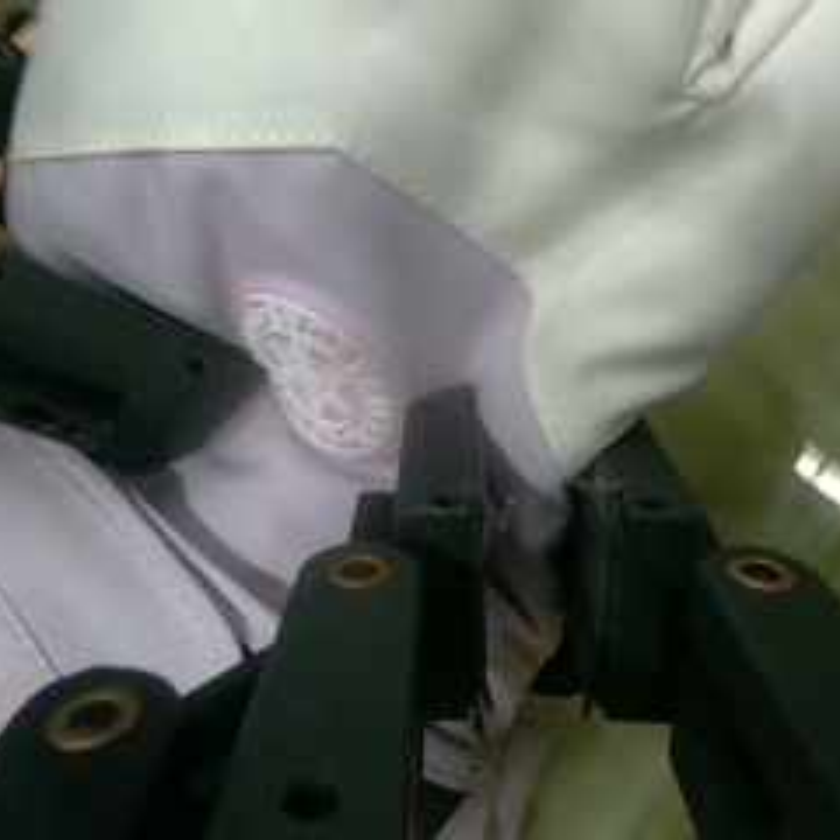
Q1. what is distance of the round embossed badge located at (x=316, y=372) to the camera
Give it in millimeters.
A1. 92 mm from the camera.

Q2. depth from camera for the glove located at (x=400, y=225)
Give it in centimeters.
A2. Around 8.0 cm.

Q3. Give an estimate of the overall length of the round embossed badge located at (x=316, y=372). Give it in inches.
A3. Around 0.9 in, longest side.

